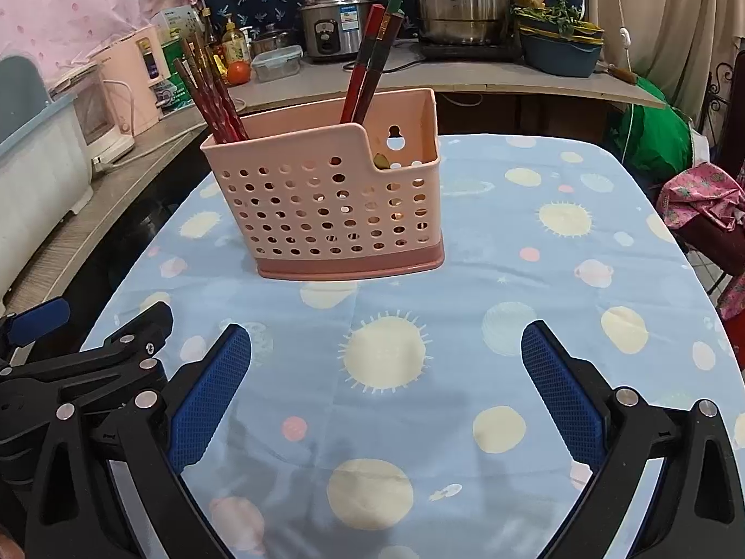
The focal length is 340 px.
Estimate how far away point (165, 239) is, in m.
0.396
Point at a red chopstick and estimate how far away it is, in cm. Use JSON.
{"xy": [377, 12], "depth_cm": 16.6}
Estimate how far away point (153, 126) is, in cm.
63.8
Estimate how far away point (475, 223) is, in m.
0.345
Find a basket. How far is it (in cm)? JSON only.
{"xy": [316, 213], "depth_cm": 26.6}
